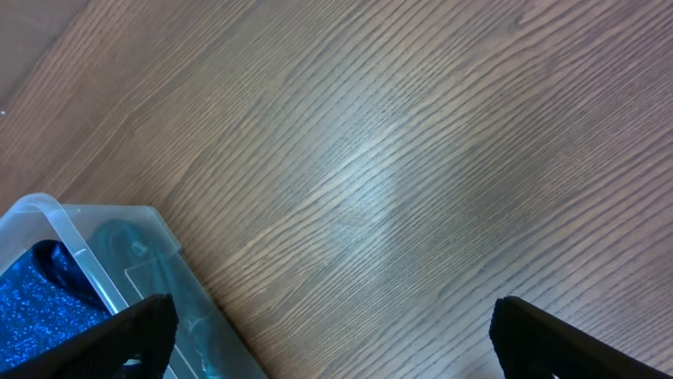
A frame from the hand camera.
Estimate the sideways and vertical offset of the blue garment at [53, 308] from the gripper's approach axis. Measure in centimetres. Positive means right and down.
(-25.5, 15.5)
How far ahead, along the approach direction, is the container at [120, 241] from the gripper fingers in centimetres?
21.8
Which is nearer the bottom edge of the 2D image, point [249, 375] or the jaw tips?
point [249, 375]
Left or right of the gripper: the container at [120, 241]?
left
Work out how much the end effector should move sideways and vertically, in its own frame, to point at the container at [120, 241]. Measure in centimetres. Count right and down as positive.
(-21.9, 12.2)
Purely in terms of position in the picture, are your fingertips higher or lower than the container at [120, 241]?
lower
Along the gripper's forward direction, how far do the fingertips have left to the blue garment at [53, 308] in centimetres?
15.9
